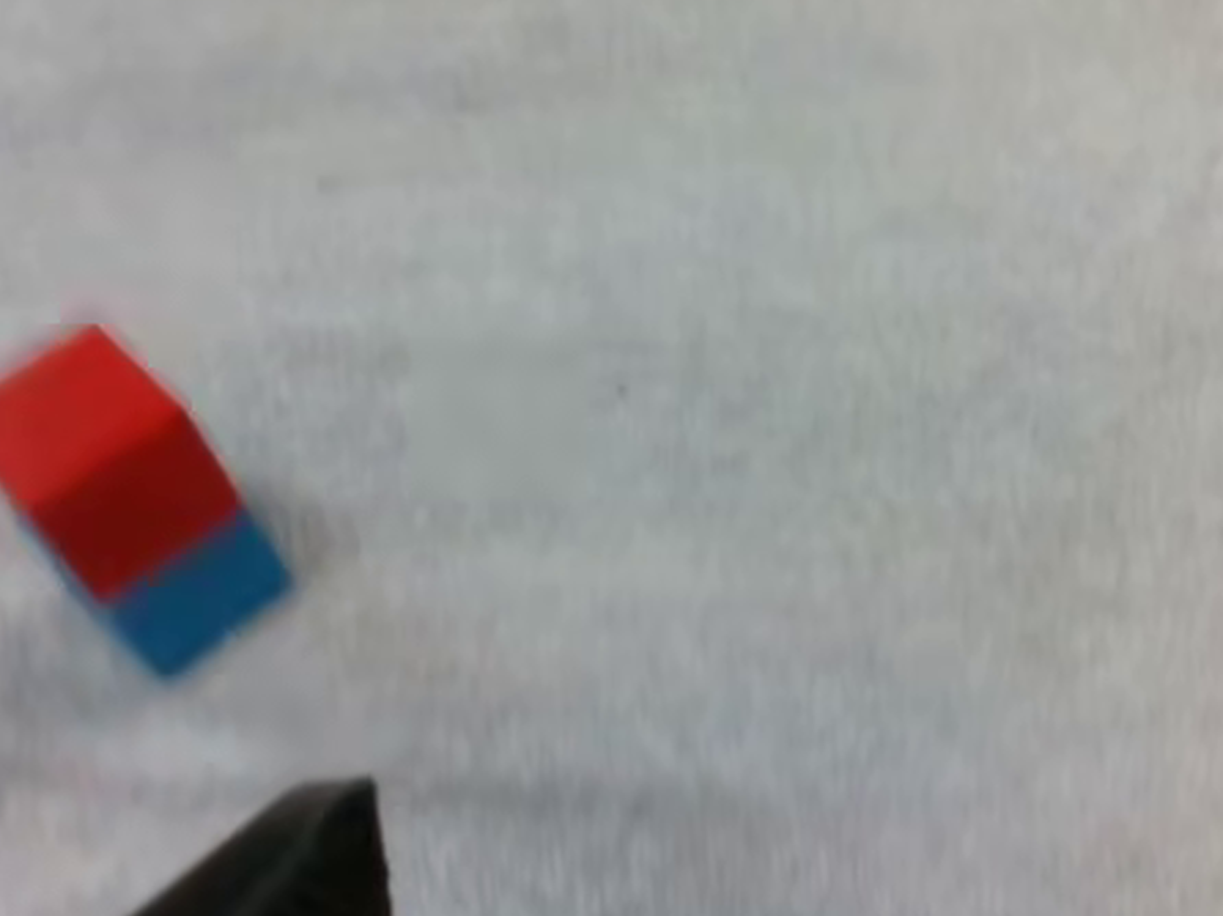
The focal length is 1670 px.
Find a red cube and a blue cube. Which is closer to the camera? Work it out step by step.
Red cube: at (89, 448), depth ≈ 36.8 cm
Blue cube: at (196, 593), depth ≈ 40.6 cm
Comparison: 36.8 < 40.6
Answer: red cube
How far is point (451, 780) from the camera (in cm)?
38.9
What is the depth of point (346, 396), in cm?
48.5
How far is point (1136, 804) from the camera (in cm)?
36.8
